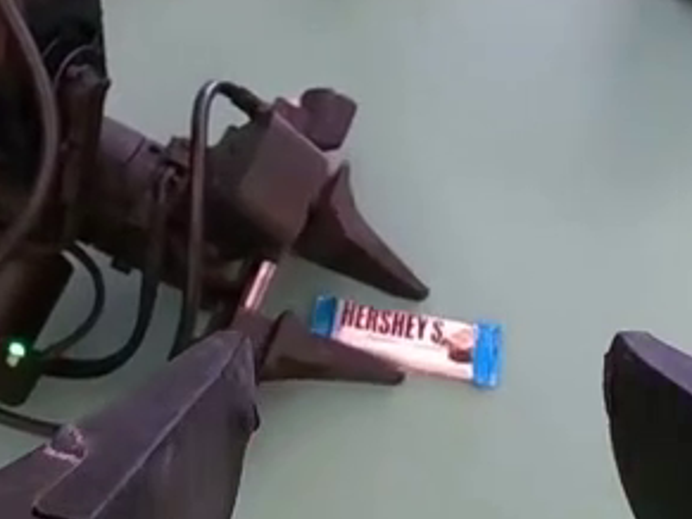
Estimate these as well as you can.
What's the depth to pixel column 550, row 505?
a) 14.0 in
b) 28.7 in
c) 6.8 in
a)
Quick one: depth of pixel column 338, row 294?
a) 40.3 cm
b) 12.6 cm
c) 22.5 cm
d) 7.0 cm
a)
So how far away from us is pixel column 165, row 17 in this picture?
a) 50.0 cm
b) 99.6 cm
a)
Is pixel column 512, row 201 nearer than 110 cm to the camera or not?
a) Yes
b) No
a)
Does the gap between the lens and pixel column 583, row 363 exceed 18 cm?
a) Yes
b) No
a)
